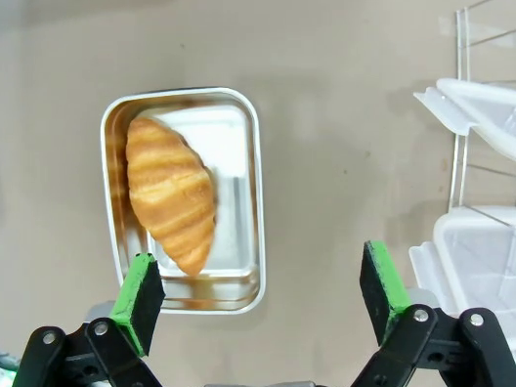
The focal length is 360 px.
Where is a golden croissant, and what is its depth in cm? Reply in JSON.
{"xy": [172, 195], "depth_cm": 27.7}
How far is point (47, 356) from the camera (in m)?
0.076
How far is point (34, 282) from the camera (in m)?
0.358
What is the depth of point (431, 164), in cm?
30.7
